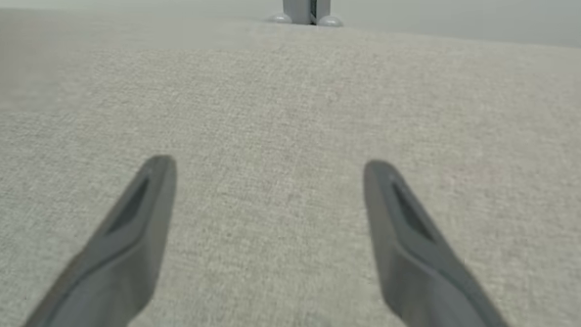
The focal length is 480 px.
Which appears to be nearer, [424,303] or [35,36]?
[424,303]

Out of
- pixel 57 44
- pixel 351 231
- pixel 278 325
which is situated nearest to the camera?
pixel 278 325

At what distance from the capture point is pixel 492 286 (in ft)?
0.523

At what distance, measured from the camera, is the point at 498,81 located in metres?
0.265

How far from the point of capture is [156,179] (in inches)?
3.81

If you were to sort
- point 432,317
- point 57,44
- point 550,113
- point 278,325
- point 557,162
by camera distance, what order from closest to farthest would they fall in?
point 432,317
point 278,325
point 557,162
point 550,113
point 57,44

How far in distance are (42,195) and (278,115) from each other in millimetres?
113

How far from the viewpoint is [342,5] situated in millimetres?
600

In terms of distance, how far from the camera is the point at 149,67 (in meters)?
0.286

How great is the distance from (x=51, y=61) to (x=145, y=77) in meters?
0.074

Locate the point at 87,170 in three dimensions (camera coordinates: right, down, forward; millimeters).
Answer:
(-90, 3, 210)

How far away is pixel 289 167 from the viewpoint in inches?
8.14

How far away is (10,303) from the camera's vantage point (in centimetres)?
15.9

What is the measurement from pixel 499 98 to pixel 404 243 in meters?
0.194

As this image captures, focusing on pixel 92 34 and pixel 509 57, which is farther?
pixel 92 34

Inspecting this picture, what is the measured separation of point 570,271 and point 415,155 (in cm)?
7.4

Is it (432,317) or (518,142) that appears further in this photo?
(518,142)

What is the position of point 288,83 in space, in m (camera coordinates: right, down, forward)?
(-0.002, -0.045, 0.264)

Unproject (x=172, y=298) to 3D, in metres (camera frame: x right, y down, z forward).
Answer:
(-0.039, 0.045, 0.159)

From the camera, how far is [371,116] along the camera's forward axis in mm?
234

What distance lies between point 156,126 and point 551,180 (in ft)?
0.584

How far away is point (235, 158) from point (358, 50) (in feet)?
0.440

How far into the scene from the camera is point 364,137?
0.221m
